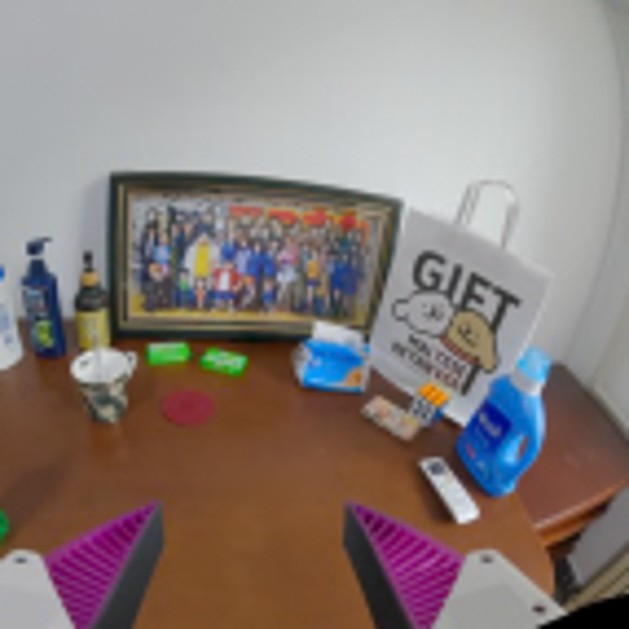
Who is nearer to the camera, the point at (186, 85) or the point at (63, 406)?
Looks like the point at (63, 406).
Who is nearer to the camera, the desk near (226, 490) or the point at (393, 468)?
Looks like the desk near (226, 490).
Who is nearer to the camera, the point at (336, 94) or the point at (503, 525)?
Looks like the point at (503, 525).
